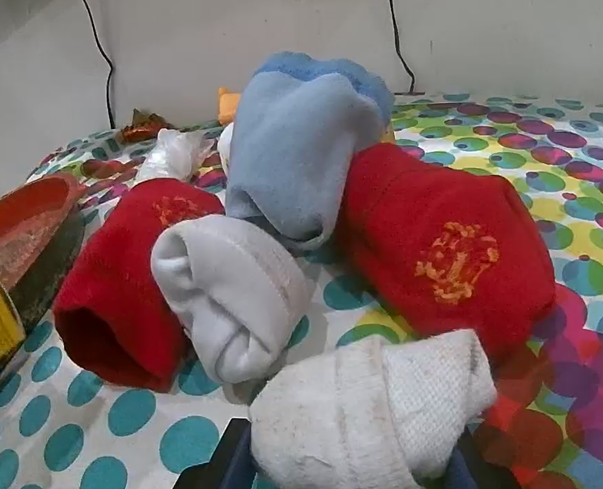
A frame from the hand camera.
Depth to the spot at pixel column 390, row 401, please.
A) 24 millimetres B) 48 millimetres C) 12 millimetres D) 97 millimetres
D
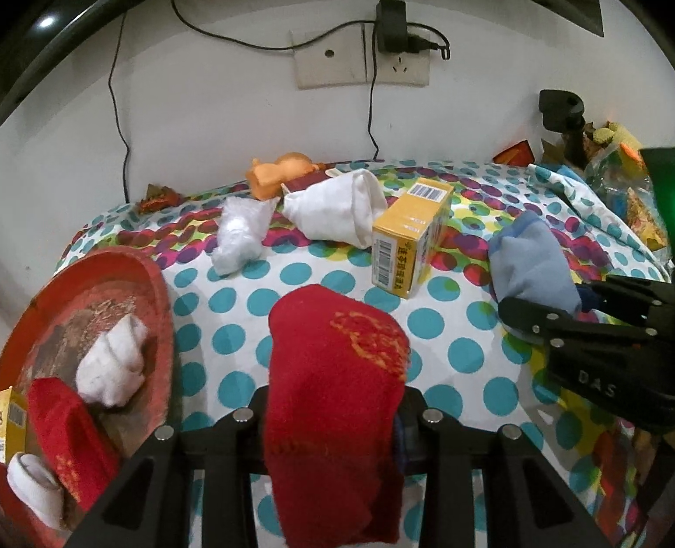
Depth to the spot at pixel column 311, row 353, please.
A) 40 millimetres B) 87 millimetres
B
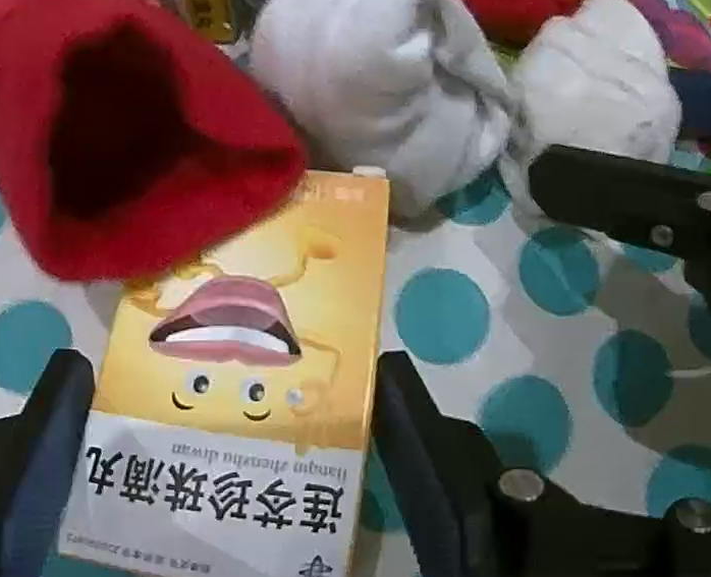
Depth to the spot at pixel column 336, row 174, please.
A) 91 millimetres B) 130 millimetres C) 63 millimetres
B
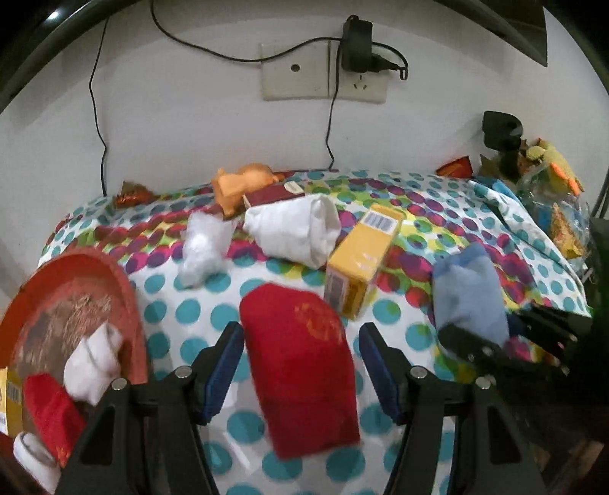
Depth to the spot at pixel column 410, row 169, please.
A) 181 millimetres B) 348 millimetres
B
